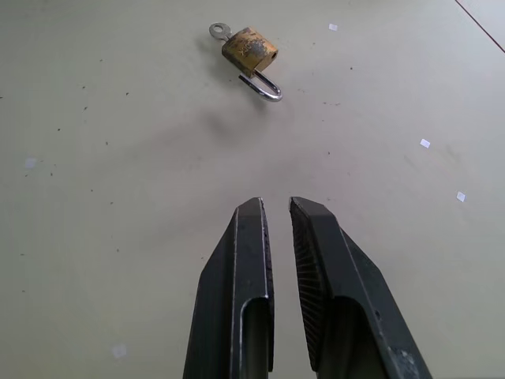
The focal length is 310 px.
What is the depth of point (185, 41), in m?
0.193
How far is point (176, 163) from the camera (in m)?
0.167
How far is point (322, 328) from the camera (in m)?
0.064
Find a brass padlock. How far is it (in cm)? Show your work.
Position in the image: (246, 49)
Opposite edges: (239, 68), (266, 41)
Apparent size = sqrt((266 - 239)^2 + (68 - 41)^2) = 38 px
Actual size: about 2.3 cm
Depth = focal length * actual size / apparent size = 310 * 2.3 / 38 = 18.8 cm
